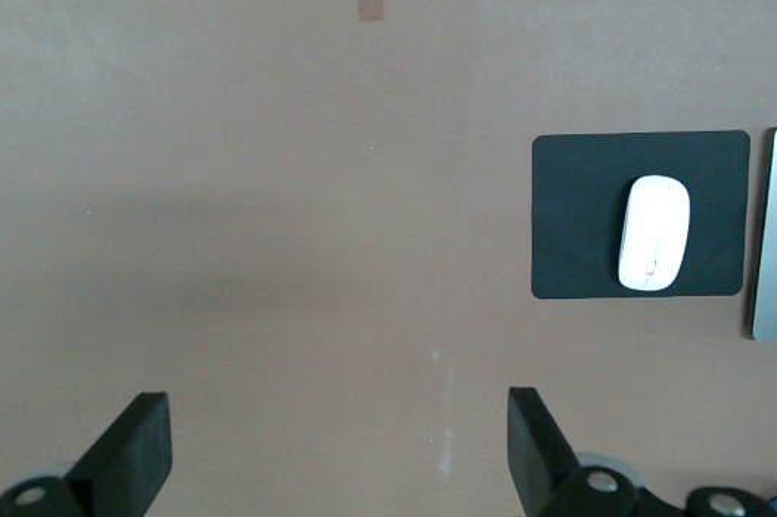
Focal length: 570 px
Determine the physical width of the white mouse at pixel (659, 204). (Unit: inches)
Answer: 2.3
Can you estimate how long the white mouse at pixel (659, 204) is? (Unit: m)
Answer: 0.112
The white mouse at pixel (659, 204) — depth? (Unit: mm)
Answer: 534
